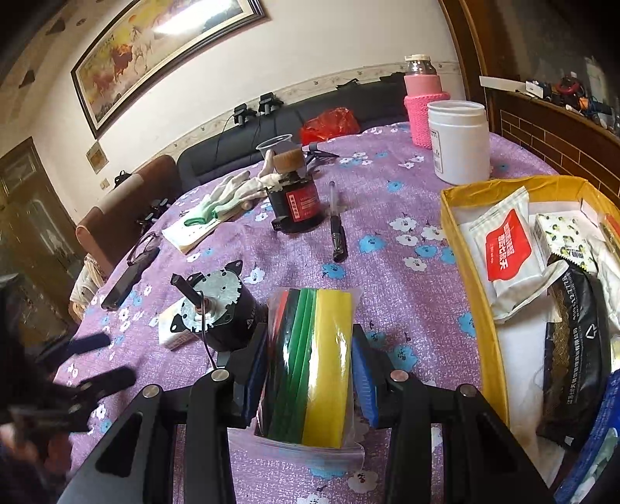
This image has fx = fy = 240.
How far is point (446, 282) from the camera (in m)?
0.169
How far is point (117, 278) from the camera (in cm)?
39.3
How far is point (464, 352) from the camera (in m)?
0.124
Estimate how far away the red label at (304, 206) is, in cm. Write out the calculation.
True span: about 3.5 cm
Opposite edges: (300, 188), (308, 218)
Apparent span = sqrt((308 - 300)^2 + (218 - 188)^2) = 31 px
Depth = focal length * true span / apparent span = 240 * 3.5 / 31 = 27.1 cm
